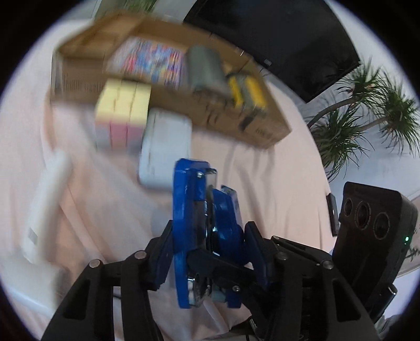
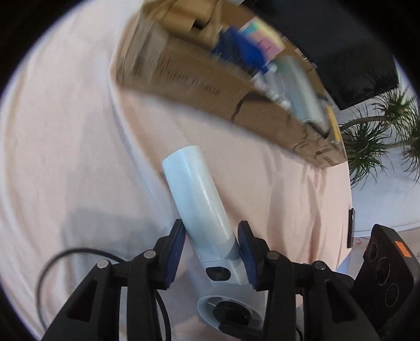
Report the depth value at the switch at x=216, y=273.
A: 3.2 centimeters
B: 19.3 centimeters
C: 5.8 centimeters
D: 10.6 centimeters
D

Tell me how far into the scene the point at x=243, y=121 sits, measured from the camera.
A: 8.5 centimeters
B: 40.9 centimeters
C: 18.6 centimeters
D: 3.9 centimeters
C

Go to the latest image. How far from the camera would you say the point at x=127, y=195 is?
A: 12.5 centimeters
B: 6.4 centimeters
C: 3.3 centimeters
A

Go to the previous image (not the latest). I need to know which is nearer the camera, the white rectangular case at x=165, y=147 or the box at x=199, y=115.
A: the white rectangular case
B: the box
A

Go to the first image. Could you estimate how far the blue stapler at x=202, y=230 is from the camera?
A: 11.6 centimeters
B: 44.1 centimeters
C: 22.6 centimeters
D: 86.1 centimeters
A

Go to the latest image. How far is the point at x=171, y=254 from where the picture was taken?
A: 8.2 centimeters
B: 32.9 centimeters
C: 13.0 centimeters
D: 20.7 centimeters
A

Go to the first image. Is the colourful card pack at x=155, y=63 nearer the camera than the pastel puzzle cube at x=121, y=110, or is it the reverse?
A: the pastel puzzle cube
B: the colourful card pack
A

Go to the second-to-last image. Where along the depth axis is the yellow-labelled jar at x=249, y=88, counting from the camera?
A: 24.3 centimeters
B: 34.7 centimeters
A

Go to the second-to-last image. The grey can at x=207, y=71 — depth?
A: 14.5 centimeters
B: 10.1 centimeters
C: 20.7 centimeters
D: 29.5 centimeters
C

